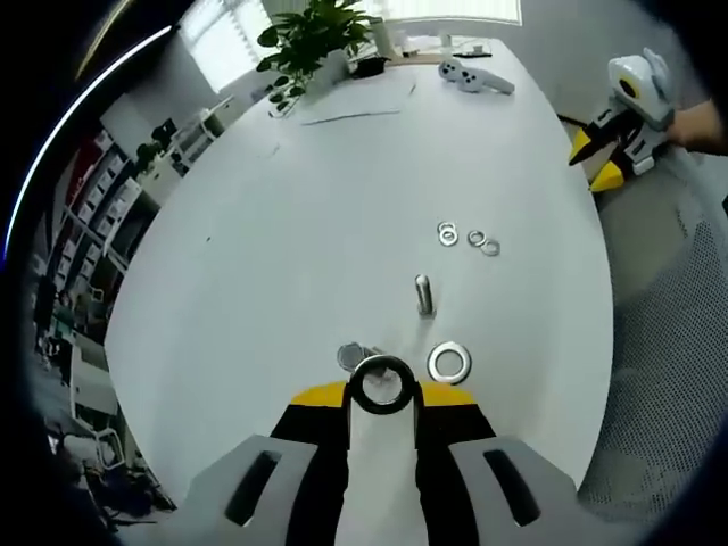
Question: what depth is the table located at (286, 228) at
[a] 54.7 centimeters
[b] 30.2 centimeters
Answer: b

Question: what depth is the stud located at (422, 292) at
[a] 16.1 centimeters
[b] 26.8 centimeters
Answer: a

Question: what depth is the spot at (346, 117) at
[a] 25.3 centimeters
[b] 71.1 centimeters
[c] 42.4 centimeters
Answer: c

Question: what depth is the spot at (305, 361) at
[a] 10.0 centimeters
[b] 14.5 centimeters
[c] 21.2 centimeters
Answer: c

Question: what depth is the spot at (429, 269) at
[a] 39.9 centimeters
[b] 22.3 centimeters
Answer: b

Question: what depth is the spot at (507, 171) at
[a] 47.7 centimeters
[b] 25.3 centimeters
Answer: b

